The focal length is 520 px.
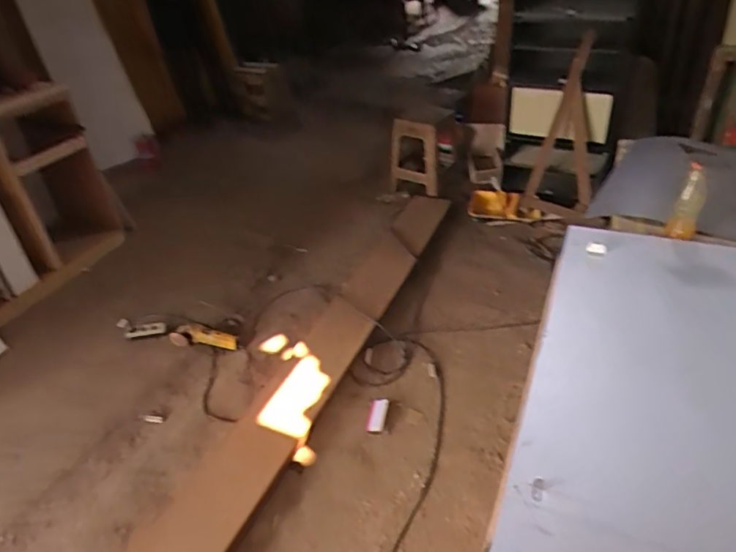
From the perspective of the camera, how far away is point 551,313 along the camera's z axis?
3.407 ft

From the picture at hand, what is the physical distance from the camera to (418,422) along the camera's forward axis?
1.943 metres

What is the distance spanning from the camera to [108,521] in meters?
1.703

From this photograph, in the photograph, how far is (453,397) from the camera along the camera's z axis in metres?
2.010

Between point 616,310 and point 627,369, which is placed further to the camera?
point 616,310

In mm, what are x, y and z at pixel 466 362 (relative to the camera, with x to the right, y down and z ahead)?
(399, 351, 2100)

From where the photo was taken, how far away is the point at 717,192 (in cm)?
161.6

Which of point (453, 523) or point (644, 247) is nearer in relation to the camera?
point (644, 247)

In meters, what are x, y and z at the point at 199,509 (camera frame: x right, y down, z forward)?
(-0.555, 0.769, 1.698)

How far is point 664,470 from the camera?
2.445 feet

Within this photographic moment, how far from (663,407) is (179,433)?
67.11 inches

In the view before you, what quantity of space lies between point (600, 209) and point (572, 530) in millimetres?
1182

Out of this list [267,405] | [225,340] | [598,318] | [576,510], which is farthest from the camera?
[225,340]

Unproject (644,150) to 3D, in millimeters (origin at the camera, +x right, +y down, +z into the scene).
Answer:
(903, -411, 1688)

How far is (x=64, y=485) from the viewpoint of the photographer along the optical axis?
184.7 cm

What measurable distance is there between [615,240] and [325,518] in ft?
3.942

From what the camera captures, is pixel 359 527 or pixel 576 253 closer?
pixel 576 253

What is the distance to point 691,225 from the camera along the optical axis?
1.239 meters

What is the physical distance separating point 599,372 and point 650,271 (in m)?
0.366

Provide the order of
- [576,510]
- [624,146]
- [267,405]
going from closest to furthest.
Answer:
[576,510]
[624,146]
[267,405]

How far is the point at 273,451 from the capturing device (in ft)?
6.051

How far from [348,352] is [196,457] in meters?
0.759

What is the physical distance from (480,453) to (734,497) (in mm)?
1104
